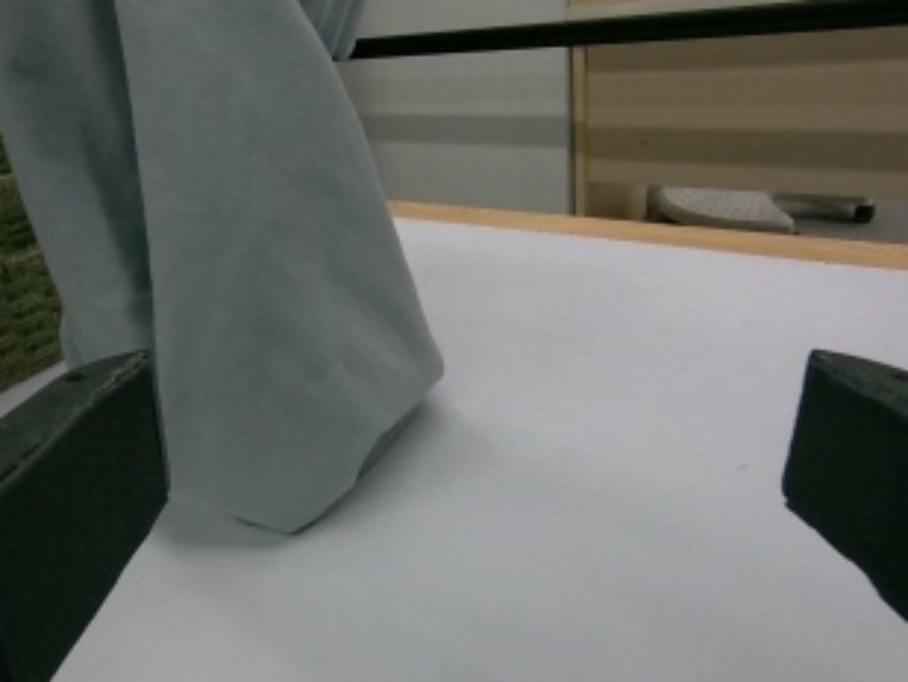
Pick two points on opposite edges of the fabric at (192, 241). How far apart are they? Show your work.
Actual size ≈ 13.1 cm
Edges: (51, 270), (382, 203)
Size in the image = √((382 - 51)² + (270 - 203)²) = 338 px
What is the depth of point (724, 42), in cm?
127.8
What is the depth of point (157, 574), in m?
0.25
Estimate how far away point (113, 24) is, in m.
0.22
